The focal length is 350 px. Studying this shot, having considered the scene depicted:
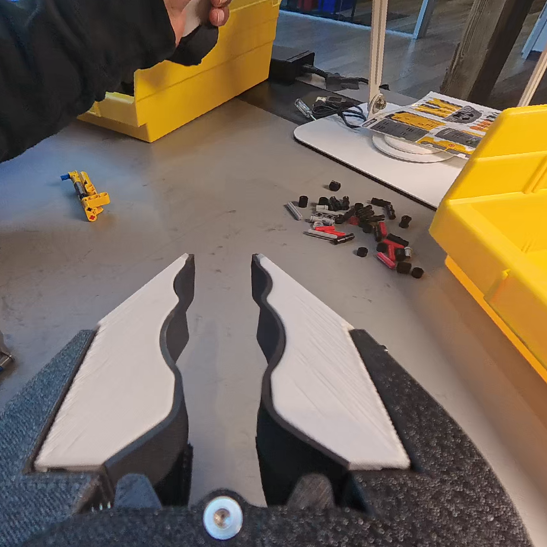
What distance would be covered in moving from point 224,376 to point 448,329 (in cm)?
14.2

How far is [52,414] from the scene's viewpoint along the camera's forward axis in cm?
6.4

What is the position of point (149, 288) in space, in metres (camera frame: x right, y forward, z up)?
(-0.040, 0.107, -0.005)

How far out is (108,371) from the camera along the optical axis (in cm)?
7.5

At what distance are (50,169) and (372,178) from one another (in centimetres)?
33.4

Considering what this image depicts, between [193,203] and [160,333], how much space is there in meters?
0.247

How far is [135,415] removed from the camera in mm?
66

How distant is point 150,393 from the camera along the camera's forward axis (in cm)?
7.1

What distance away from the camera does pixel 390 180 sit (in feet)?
1.155

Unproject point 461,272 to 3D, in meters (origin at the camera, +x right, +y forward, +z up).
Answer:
(0.122, 0.252, -0.001)

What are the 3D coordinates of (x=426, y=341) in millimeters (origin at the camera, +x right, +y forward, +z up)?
(90, 224, -42)

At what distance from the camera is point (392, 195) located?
1.119 feet

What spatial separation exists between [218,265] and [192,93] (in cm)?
27.1

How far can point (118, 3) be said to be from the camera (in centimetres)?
25.0

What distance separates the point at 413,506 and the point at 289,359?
3.7cm

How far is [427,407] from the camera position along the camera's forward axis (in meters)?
0.077

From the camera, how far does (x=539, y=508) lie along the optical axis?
163 millimetres
